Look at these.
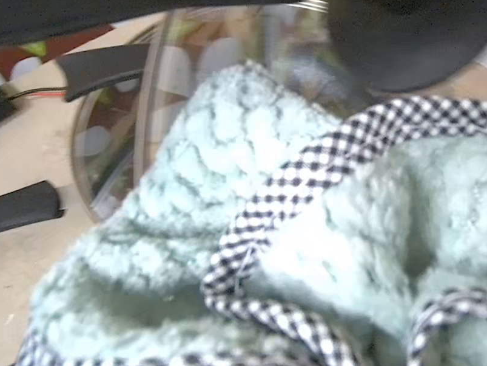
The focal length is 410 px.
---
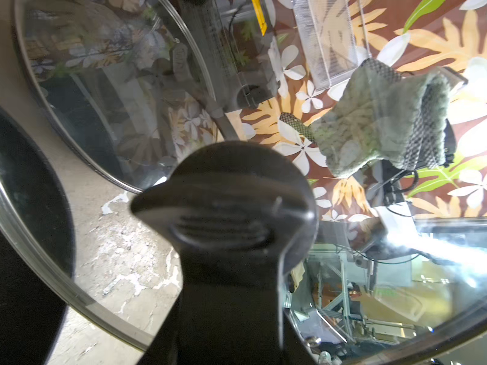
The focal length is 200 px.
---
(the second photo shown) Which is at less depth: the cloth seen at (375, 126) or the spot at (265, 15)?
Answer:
the cloth seen at (375, 126)
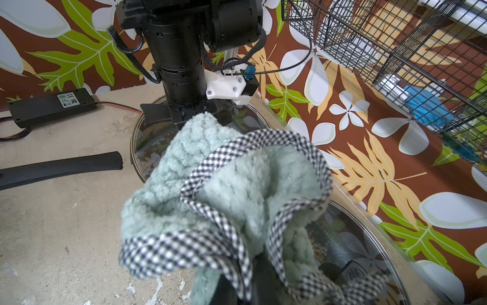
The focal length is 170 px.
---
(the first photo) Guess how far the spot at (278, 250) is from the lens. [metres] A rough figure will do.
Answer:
about 0.08 metres
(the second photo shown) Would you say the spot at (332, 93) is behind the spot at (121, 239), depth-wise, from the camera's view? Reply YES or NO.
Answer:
YES
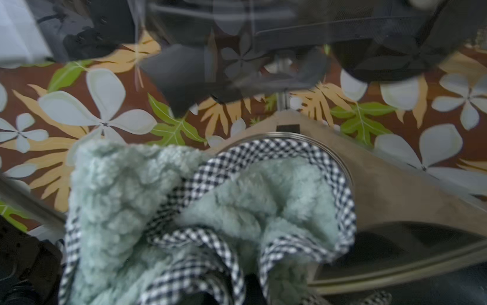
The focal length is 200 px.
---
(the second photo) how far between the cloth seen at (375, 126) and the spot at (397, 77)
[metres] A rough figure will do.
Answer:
about 0.04 metres
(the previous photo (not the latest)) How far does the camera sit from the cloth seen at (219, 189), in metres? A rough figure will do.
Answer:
about 0.08 metres
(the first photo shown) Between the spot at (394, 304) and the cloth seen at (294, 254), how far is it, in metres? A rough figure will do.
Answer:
about 0.02 metres
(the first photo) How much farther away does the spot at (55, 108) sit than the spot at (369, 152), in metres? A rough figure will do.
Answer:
about 0.50 metres
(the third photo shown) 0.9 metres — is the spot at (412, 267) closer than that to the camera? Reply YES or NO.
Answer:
YES
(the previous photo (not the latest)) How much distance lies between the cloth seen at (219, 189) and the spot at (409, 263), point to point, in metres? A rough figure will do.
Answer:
about 0.64 metres
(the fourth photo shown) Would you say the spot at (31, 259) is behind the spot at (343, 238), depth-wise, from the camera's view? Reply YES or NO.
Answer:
YES
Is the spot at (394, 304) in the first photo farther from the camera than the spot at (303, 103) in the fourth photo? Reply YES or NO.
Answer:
NO
